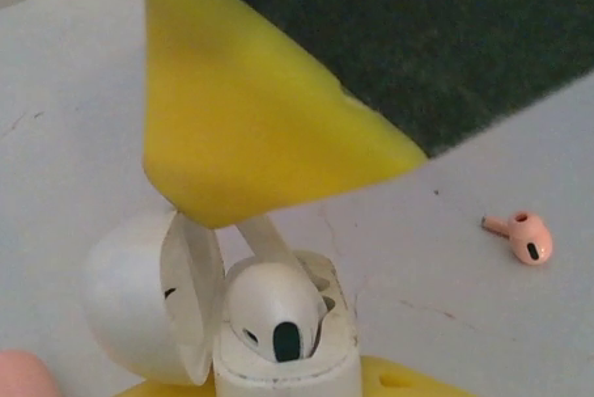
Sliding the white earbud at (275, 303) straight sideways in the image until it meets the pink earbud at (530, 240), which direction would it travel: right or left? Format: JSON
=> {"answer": "right"}
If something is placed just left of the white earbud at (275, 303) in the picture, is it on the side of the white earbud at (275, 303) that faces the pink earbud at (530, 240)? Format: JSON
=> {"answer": "no"}
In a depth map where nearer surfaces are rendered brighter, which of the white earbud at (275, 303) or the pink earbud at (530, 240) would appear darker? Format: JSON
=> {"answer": "the pink earbud"}
